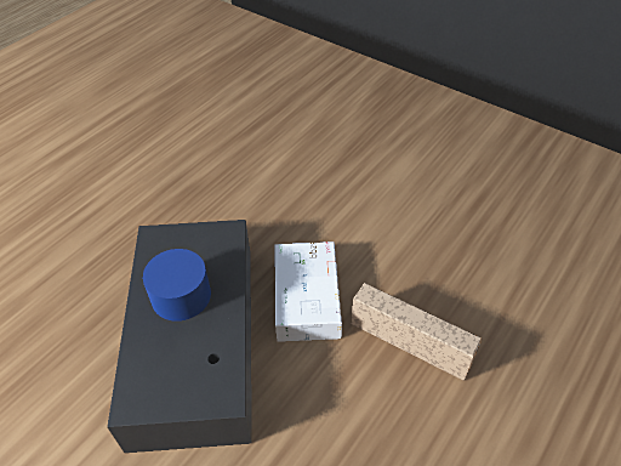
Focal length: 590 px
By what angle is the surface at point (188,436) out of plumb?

0 deg.

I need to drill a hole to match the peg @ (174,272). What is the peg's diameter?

4 centimeters.

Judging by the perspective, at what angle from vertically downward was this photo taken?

41 deg.

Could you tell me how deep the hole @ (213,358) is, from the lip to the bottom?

1 centimeter.

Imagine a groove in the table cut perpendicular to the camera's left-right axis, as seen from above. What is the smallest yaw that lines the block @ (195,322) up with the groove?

3 deg.

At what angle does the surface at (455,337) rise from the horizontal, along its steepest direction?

0 deg.

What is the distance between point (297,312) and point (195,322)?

7 centimeters.

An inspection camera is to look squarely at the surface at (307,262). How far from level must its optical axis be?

90 deg.

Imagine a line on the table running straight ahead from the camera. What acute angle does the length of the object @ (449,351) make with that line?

58 deg.

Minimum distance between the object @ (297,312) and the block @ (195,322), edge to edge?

2 centimeters.

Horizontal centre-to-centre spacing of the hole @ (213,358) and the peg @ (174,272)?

5 centimeters.

